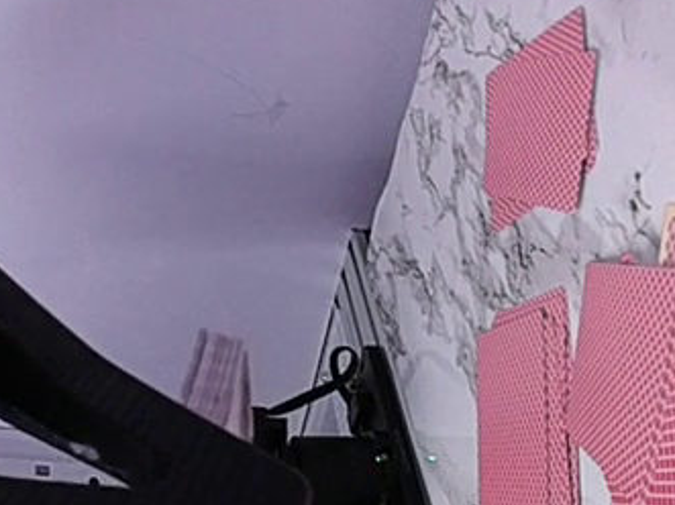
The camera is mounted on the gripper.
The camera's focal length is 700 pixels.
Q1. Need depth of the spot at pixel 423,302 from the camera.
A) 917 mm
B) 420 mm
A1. B)

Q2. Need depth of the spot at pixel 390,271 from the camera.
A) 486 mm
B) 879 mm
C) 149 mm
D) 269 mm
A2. A)

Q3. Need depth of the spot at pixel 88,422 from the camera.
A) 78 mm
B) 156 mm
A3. A)

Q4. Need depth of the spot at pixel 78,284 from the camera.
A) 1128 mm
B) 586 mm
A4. B)

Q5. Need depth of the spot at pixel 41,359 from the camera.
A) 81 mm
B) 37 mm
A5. A)

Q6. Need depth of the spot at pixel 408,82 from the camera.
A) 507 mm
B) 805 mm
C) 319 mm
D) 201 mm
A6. A)

